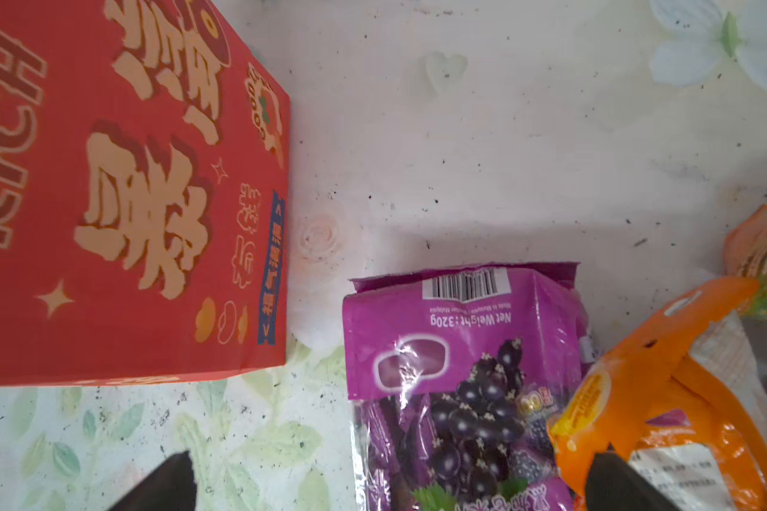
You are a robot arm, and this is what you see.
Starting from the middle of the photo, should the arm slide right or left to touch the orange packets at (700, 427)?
right

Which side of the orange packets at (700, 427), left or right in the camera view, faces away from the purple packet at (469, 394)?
right

